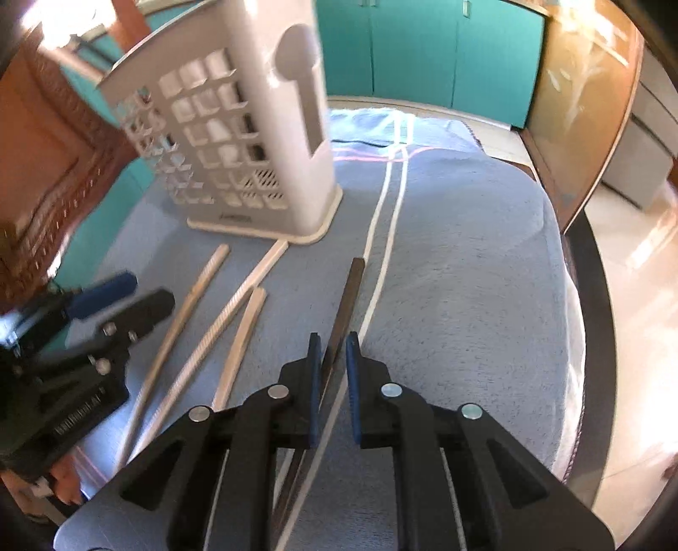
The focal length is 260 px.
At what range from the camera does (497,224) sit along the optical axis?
0.149m

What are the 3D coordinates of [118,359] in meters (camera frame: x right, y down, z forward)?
(-0.091, 0.035, 0.077)

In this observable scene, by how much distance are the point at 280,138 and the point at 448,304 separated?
0.123 m

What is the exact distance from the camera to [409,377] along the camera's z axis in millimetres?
119

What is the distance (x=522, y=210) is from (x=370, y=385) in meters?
0.160

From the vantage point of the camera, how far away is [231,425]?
0.066 meters

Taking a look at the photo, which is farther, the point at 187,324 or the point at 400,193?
the point at 400,193

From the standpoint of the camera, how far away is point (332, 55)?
1.001 metres

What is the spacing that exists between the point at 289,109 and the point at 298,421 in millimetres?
126

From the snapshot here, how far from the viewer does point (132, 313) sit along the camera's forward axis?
0.100m

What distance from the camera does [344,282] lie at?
0.155 meters

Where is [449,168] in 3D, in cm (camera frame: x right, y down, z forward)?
(8.8, -8.2, 17.5)

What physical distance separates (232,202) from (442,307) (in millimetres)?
147

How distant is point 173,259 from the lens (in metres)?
0.183

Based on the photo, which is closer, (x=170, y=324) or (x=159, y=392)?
(x=159, y=392)

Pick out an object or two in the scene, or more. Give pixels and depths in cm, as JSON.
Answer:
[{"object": "dark chopstick", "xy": [348, 305], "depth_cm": 14.5}]

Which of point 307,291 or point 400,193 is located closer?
point 307,291

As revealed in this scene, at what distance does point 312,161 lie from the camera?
14.1 centimetres
